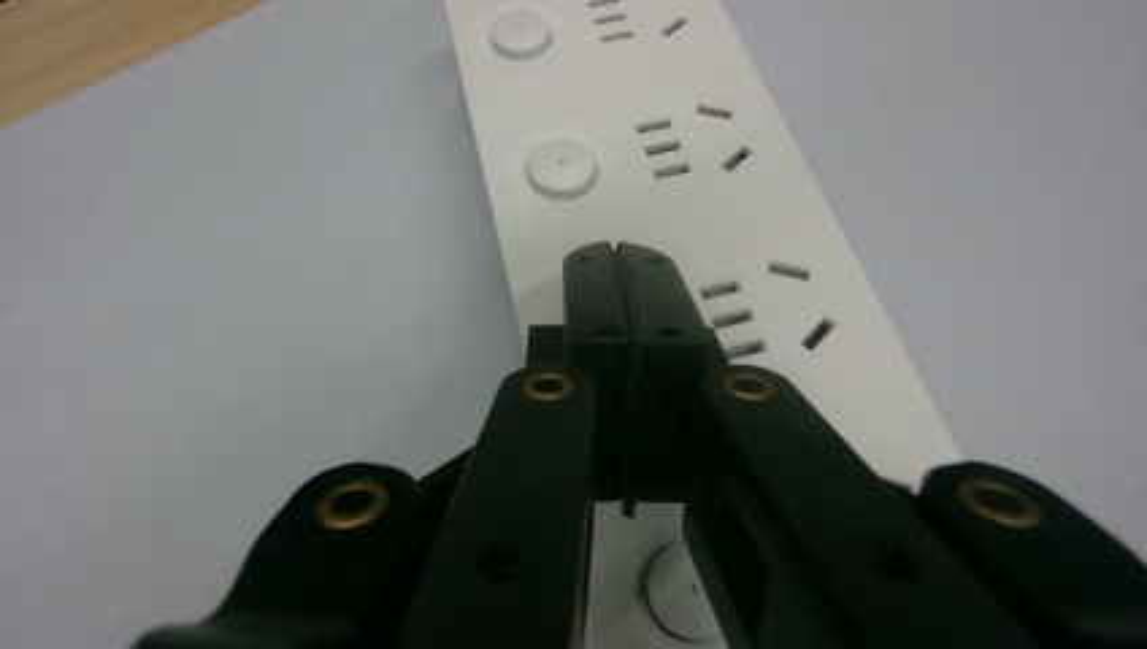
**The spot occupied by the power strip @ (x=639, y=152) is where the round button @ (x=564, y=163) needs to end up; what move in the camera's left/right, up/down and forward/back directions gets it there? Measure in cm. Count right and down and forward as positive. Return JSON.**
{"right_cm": 1.6, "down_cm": -0.3, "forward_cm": 0.3}

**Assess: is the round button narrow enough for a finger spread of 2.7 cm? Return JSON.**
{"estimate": true}

